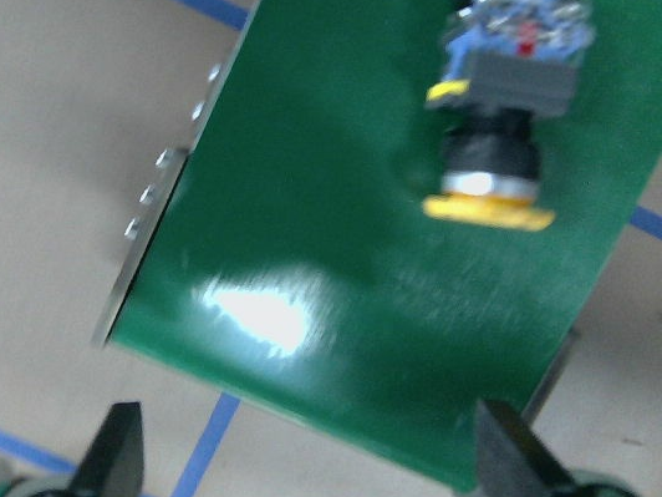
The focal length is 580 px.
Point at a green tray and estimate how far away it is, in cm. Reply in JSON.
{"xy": [298, 283], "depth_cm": 20.5}
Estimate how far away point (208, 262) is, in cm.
20.4
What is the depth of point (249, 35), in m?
0.195
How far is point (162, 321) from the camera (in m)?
0.206
